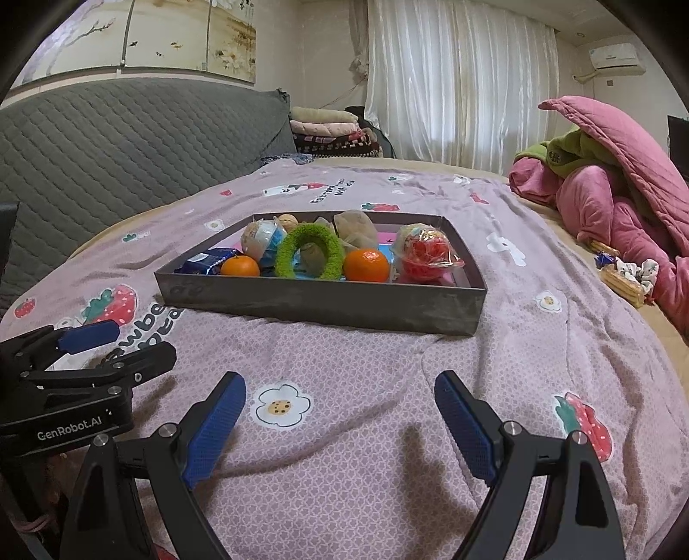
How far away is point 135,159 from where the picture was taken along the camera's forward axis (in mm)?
571

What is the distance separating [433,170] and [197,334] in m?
1.247

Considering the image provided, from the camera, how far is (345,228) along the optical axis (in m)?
0.258

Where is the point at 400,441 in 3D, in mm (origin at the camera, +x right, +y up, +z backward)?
(30, -73, -121)

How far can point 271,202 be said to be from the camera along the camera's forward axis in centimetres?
54.0

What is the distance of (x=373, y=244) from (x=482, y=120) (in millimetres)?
2848

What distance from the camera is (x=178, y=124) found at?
0.715m

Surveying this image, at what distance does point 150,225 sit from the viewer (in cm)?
47.6

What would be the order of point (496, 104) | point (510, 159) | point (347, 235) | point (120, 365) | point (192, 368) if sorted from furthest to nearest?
1. point (510, 159)
2. point (496, 104)
3. point (347, 235)
4. point (192, 368)
5. point (120, 365)

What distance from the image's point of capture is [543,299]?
0.220 metres

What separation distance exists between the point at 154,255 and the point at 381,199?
1.549ft

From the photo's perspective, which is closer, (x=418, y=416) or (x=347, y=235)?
(x=418, y=416)

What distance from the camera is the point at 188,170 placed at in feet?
2.702

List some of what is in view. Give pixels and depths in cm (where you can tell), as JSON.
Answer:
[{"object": "grey quilted headboard", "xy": [128, 142]}, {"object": "red wrapped sweet", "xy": [424, 254], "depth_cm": 21.0}, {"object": "fuzzy green ring", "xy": [310, 252]}, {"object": "grey shallow tray", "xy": [318, 301], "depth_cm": 19.3}]

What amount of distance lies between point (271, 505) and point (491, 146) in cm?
308.5

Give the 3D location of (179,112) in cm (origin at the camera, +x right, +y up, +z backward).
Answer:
(-65.1, 75.6, -70.2)

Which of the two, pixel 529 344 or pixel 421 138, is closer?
pixel 529 344

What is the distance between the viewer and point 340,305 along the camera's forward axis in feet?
0.626
